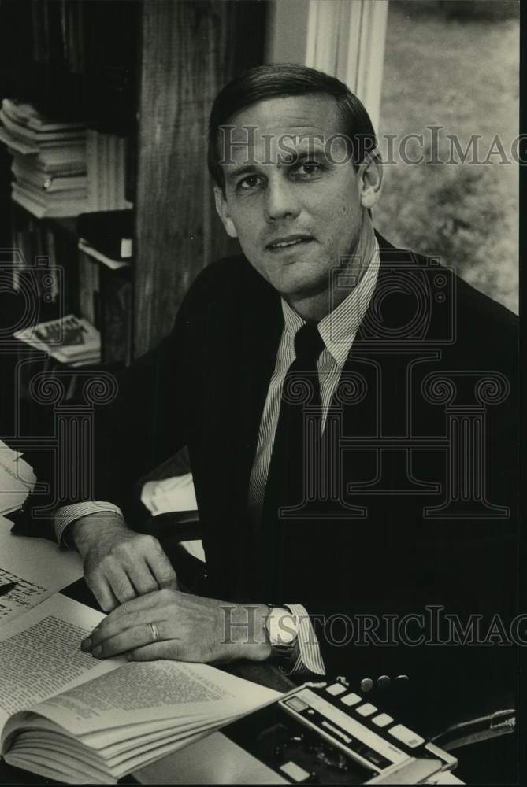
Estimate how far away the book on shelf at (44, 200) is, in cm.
212.3
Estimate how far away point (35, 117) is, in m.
2.02
